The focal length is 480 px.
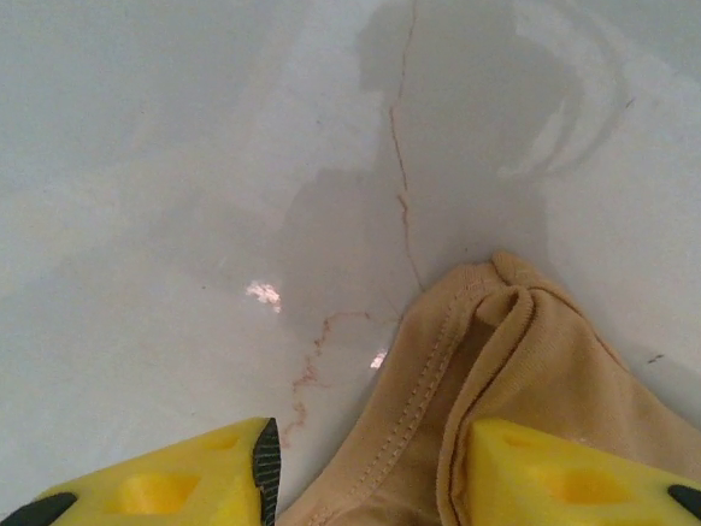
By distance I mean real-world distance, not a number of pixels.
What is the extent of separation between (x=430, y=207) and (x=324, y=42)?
0.038 m

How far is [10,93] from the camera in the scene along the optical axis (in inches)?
4.03

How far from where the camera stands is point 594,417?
3.65 inches

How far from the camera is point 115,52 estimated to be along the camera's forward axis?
0.315ft

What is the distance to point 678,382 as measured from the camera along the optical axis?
4.06 inches

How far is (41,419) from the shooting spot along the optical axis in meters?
0.137

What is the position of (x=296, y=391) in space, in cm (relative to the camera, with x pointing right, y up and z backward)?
(-1.3, -3.3, -12.0)

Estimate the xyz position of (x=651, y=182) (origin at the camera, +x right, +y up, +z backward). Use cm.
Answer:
(5.8, 1.6, -8.9)

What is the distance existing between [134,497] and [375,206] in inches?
2.60

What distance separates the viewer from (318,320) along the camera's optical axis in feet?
0.364

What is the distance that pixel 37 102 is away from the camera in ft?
0.336

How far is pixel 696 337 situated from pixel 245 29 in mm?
112

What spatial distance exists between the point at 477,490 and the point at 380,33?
84 millimetres

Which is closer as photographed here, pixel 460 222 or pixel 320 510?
pixel 460 222

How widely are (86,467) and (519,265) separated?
0.137 m

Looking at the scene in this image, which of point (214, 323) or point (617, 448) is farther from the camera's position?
point (214, 323)

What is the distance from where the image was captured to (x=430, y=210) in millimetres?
97

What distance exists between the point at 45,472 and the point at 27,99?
0.364ft

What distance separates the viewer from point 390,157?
0.095 metres

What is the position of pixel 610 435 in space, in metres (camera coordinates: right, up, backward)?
(0.052, -0.035, -0.093)
